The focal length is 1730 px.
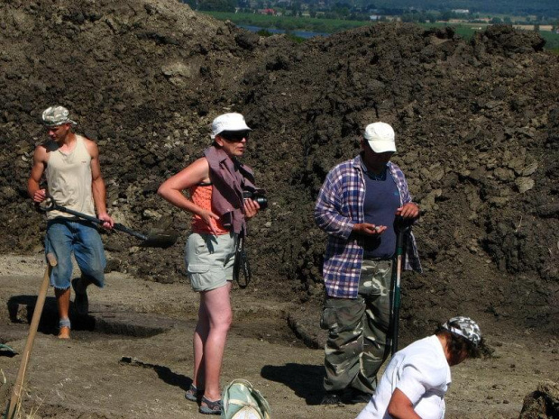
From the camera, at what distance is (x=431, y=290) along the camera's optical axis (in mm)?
15851

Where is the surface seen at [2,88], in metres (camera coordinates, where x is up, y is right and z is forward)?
(1.57, -3.60, 22.50)

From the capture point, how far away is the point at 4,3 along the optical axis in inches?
959

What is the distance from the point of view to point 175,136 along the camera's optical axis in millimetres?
22222

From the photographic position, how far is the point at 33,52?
77.6 feet

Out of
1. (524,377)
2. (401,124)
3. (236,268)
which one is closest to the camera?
(236,268)

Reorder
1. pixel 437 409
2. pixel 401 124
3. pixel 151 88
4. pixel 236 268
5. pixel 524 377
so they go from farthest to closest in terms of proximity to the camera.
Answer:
pixel 151 88
pixel 401 124
pixel 524 377
pixel 236 268
pixel 437 409

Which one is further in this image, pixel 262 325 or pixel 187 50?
pixel 187 50

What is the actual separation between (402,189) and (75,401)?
8.26ft

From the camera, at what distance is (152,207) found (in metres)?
20.3

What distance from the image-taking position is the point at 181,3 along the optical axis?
26.2 m

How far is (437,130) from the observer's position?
1900cm

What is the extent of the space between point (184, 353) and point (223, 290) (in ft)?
10.2

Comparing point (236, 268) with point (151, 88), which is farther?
point (151, 88)

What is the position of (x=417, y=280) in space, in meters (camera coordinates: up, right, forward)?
(-0.65, 1.27, 15.86)

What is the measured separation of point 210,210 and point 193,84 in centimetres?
1323

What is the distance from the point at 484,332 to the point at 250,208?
199 inches

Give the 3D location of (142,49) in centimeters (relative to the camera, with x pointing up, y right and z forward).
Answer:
(224, -192, 2421)

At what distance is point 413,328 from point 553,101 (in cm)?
497

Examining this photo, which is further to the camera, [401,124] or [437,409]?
[401,124]

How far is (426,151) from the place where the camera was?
1849 cm

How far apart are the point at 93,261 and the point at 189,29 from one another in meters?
11.6

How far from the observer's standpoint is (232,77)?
23.9 m
